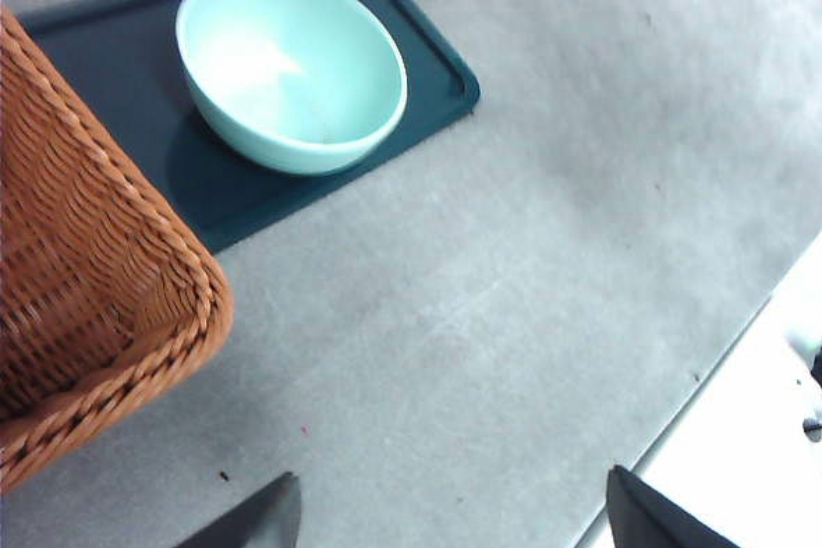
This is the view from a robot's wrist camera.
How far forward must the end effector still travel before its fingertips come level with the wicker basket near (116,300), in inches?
7.0 inches.
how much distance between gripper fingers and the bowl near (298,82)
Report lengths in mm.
342 millimeters.
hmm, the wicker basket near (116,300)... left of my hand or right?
Left.
